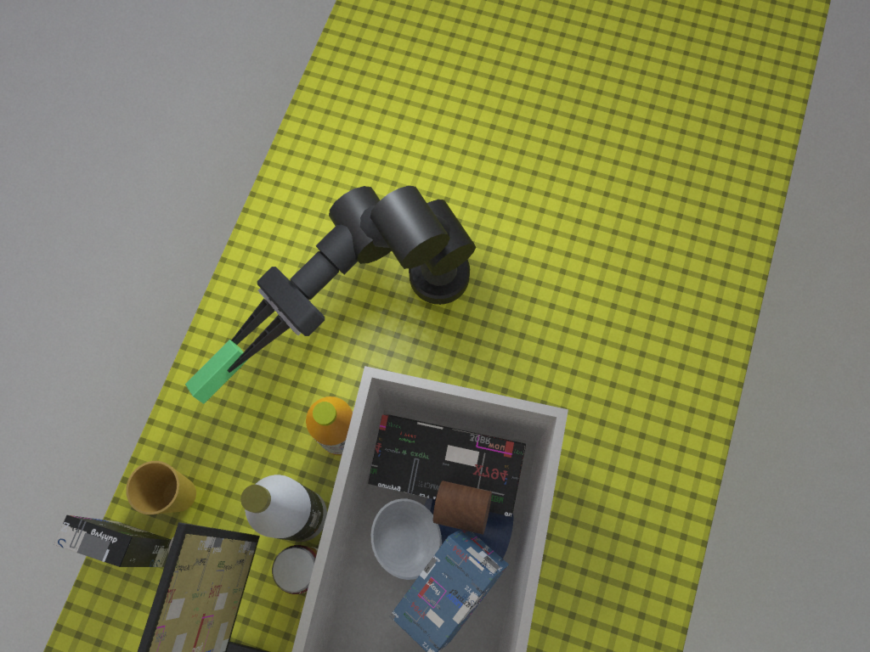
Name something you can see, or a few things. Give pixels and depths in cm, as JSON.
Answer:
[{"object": "bowl", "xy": [404, 538], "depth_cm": 102.2}, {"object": "jar", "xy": [294, 568], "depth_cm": 101.8}]

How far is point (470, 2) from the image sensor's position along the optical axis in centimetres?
140.7

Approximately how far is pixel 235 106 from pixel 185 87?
163 mm

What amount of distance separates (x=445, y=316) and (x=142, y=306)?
3.693 ft

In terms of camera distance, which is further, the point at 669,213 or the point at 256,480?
the point at 669,213

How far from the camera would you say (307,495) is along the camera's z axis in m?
0.998

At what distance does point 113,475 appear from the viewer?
1910 millimetres

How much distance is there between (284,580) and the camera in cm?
101.4

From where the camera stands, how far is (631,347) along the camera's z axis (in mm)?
1214

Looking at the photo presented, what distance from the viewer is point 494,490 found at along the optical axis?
1.009 metres

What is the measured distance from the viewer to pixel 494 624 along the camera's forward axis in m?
1.094

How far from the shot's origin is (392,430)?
1.039 m

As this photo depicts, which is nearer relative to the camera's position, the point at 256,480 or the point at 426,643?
the point at 426,643

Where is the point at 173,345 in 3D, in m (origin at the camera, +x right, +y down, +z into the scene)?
(-0.675, 0.049, 2.007)

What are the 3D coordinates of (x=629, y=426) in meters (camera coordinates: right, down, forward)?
(0.294, 0.153, 1.178)

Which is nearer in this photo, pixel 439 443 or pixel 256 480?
pixel 439 443

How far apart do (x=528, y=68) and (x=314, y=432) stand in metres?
0.751

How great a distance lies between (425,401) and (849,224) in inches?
62.10
